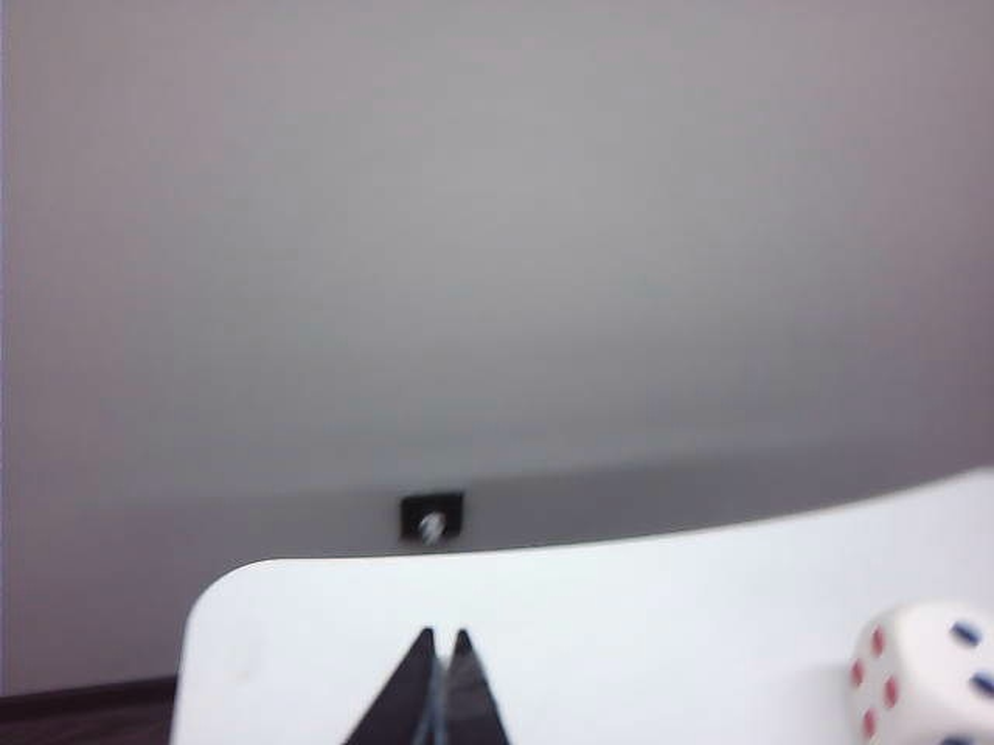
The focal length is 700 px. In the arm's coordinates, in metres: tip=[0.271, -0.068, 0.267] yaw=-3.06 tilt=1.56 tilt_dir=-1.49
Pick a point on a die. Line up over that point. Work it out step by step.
Die: at (932, 675)
Spot straight below the gripper: below the image
Error right in the image ≈ 0.238 m
Error up in the image ≈ 0.179 m
Image right, in the arm's axes = (cos(yaw), sin(yaw)) = (cos(-3.06), sin(-3.06)) = (-0.997, -0.082)
Image up, in the arm's axes = (-sin(yaw), cos(yaw)) = (0.082, -0.997)
Move = error right × image right + error up × image up = 0.238 × (-0.997, -0.082) + 0.179 × (0.082, -0.997) = (-0.223, -0.198) m
Target = tip + move = (0.271, -0.068) + (-0.223, -0.198) = (0.048, -0.266) m
Distance to move = √((-0.223)² + (-0.198)²) = 0.298 m
Lined up to begin with (within 0.02 m)? 0.298 ≥ 0.02, so no
